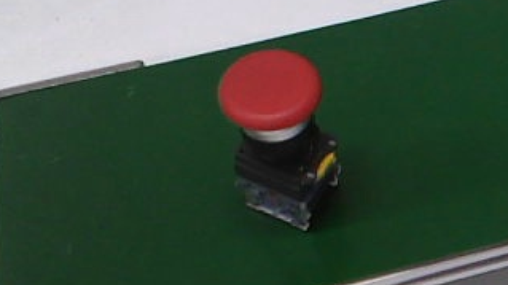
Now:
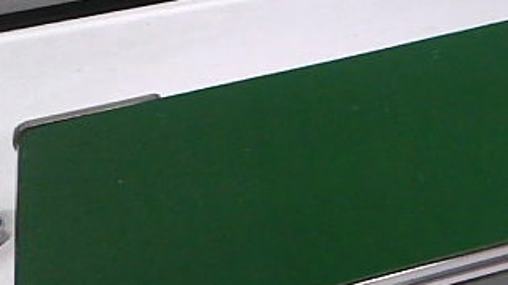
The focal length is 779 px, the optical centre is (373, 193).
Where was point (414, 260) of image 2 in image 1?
[419, 258]
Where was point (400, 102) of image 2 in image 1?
[406, 74]
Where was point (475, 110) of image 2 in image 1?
[487, 85]
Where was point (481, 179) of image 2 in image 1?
[493, 165]
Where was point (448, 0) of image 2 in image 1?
out of view
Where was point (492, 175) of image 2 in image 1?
[505, 161]
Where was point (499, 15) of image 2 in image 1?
out of view
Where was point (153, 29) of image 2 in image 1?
out of view
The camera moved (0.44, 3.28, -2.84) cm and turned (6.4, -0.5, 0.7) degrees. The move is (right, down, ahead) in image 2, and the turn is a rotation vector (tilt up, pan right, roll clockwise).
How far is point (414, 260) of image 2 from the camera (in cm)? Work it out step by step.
Same point in image 1: (419, 258)
Lens distortion: small
With the camera's turn undone = (419, 258) rotated by (-6.4, 0.5, -0.7) degrees = (428, 346)
Shift in y = 346 - 260 = 86 px
Pixels from centre = 346 - 193 = 153 px
Depth = (focal length × move down - pixels from centre × move ahead) / shift = (779 × 3.28 - 153 × (-2.84)) / 86 = (2555.12 - (-434.52)) / 86 = 2989.64 / 86 = 34.8 cm
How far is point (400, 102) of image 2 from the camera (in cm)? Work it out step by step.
Same point in image 1: (406, 74)
Lens distortion: small
With the camera's turn undone = (406, 74) rotated by (-6.4, 0.5, -0.7) degrees = (412, 161)
Shift in y = 161 - 102 = 59 px
Pixels from centre = 161 - 193 = -32 px
Depth = (focal length × move down - pixels from centre × move ahead) / shift = (779 × 3.28 - (-32) × (-2.84)) / 59 = (2555.12 - 90.88) / 59 = 2464.24 / 59 = 41.8 cm
